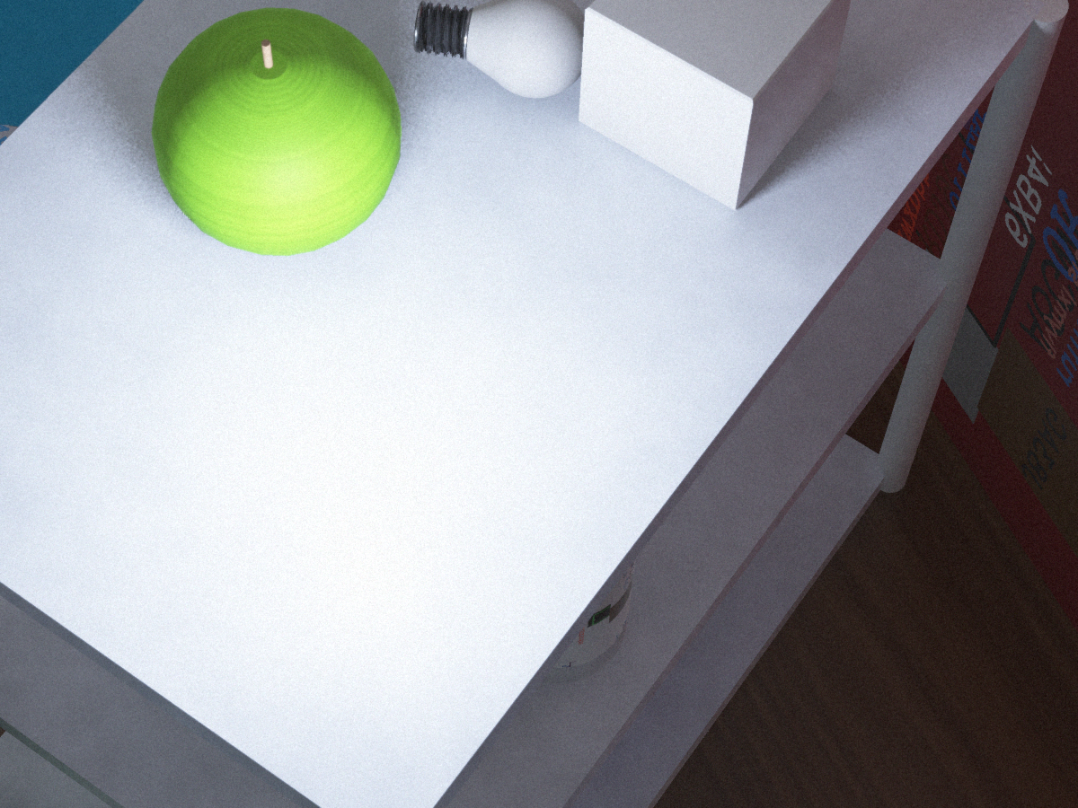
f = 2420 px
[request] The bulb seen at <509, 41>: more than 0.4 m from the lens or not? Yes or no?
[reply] Yes.
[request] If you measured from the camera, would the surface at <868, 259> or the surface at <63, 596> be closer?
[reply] It's the surface at <63, 596>.
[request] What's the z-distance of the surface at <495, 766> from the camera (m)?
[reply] 0.841 m.
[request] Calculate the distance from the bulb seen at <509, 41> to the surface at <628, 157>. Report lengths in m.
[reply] roughly 0.053 m
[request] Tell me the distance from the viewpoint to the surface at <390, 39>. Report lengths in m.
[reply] 0.781 m, roughly.
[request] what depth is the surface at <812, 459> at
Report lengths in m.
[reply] 0.900 m.
